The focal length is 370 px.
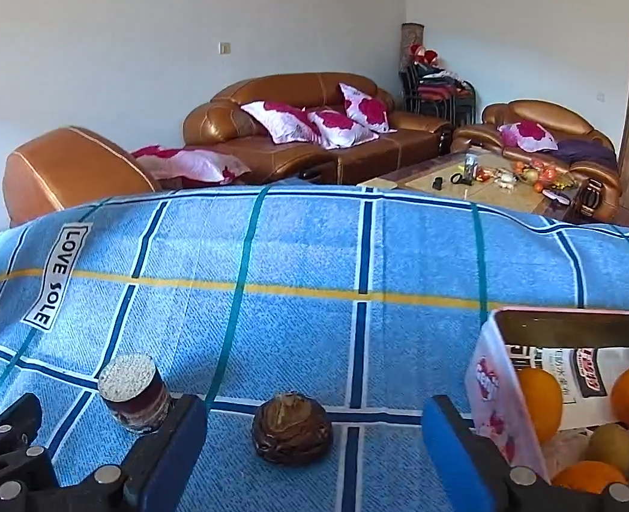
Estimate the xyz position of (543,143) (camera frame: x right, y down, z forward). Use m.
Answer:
(1.944, -1.027, 2.630)

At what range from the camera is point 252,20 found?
2339 millimetres

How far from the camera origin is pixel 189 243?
24.9cm

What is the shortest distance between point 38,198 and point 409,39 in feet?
13.679

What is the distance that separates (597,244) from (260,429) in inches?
10.90

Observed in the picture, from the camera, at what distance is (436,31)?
352.9cm

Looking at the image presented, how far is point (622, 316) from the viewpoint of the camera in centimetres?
17.2

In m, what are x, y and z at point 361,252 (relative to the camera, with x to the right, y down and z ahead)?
(0.030, -0.002, 0.238)

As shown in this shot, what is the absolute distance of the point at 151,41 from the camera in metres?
1.864

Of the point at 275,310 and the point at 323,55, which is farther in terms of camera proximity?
the point at 323,55

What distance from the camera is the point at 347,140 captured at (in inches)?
90.23

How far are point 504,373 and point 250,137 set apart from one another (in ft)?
7.198

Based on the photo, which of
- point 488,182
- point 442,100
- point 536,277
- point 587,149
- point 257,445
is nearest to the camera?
point 257,445

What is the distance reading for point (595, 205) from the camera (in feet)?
7.553

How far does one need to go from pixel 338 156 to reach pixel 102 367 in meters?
2.006

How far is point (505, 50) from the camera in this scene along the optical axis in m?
3.140

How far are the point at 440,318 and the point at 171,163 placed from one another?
47.13 inches

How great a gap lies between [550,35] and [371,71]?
202.2 centimetres

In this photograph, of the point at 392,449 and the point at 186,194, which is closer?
the point at 392,449

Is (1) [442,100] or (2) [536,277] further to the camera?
(1) [442,100]

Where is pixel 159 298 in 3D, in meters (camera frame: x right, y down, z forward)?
(-0.102, 0.026, 0.228)

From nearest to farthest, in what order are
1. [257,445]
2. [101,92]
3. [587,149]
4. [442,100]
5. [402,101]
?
1. [257,445]
2. [101,92]
3. [587,149]
4. [442,100]
5. [402,101]

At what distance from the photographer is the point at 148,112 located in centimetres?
203.8
